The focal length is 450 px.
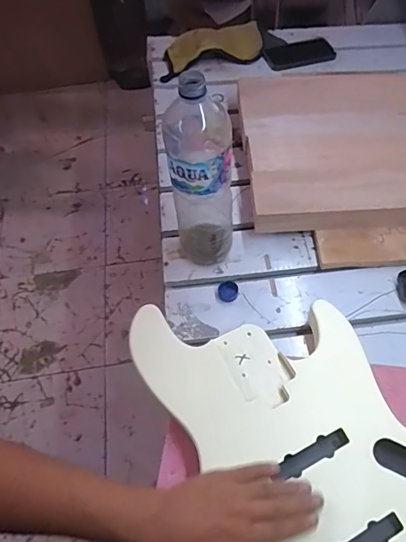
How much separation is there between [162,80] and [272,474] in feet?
2.718

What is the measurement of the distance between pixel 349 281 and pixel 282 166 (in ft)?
0.737

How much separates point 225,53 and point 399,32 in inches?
17.84

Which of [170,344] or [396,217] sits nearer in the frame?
[170,344]

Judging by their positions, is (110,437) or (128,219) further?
(128,219)

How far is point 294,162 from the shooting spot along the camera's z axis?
76.1 centimetres

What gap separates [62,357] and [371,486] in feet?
3.947

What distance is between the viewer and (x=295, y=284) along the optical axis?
71.3 cm

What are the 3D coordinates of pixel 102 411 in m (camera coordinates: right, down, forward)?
(-0.303, 0.428, 1.429)

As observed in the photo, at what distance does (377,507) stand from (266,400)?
0.560ft

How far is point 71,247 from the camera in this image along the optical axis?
176.3 centimetres

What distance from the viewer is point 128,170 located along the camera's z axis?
77.22 inches

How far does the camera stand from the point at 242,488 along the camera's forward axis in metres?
0.494

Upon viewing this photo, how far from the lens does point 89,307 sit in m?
1.619

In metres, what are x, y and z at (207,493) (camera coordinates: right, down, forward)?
(0.006, 0.234, 0.485)

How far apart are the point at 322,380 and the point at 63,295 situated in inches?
49.23

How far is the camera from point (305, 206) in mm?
712

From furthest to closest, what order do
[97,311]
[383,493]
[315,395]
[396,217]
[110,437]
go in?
[97,311]
[110,437]
[396,217]
[315,395]
[383,493]

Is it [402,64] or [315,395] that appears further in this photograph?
[402,64]

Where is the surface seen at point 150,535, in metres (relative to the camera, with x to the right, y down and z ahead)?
(-0.050, 0.256, 0.453)

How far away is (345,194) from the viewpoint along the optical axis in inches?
28.48

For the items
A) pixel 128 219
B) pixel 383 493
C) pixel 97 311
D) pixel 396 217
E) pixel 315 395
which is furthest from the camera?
pixel 128 219

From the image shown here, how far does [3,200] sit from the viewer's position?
1.839 m
